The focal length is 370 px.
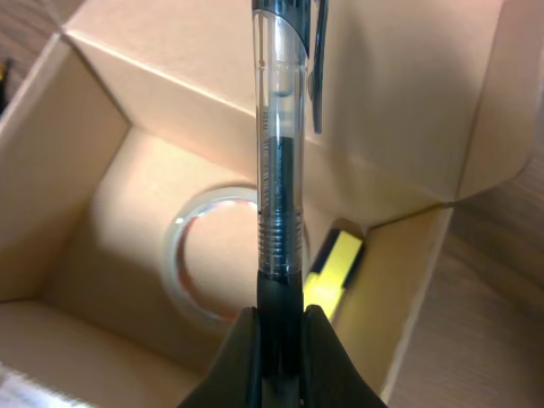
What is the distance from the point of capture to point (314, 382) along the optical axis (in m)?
0.059

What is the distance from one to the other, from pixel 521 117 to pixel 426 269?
73 millimetres

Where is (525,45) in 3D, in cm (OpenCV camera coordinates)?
(11.5, -7.2, 16.4)

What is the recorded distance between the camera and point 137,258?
241 millimetres

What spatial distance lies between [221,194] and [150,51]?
0.108 m

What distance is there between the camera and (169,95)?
182 millimetres

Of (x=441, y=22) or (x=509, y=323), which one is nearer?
(x=441, y=22)

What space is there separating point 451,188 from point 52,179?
199mm

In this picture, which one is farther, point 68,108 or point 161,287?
point 161,287

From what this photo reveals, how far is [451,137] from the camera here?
0.173 metres

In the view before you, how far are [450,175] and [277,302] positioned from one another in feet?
0.399

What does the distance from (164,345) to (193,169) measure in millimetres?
116

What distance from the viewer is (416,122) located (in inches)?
6.80

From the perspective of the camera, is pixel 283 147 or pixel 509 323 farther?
pixel 509 323

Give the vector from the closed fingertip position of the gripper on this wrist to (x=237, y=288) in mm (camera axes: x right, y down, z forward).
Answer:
(-24, 21, 147)

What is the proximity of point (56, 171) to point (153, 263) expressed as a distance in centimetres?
8.2

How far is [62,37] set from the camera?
16.6 cm

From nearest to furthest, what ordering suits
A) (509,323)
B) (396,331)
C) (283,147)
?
(283,147) → (396,331) → (509,323)

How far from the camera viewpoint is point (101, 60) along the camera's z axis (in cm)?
17.6

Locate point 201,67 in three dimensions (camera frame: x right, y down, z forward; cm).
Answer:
(-3.2, -6.3, 16.8)

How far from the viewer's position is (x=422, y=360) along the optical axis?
0.802ft

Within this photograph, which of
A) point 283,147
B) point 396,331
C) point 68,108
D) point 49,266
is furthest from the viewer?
point 49,266

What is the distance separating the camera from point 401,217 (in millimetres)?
206

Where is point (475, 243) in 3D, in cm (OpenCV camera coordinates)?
(14.6, 2.8, 26.1)

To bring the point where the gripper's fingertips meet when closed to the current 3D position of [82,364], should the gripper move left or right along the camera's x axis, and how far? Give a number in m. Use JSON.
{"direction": "left", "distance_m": 0.088}

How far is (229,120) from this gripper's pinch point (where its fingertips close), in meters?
0.116

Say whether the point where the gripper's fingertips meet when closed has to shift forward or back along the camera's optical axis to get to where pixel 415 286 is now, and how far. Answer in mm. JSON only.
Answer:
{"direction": "forward", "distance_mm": 64}
